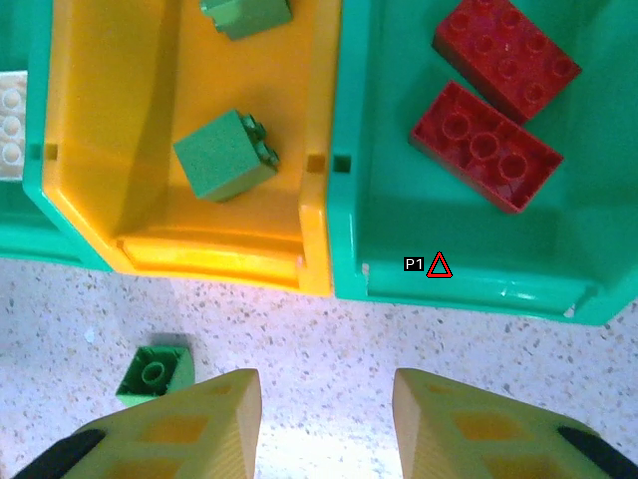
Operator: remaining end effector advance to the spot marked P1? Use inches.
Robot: 3.1
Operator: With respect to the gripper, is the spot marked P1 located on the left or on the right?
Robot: right
